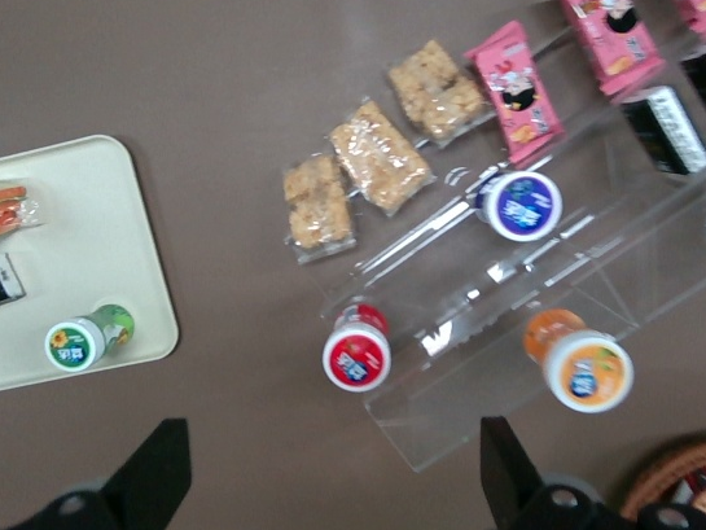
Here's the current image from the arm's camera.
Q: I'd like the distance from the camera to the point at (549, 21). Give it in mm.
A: Roughly 508 millimeters from the viewpoint.
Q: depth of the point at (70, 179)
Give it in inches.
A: Depth: 22.7 inches.
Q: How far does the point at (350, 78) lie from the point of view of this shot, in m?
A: 0.535 meters, roughly.
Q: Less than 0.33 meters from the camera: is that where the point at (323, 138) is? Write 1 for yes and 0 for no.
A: 0
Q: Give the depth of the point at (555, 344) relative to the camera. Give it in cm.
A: I'd say 34.9 centimeters.
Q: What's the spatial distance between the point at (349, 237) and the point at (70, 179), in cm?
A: Around 33.3 centimeters, point to point.
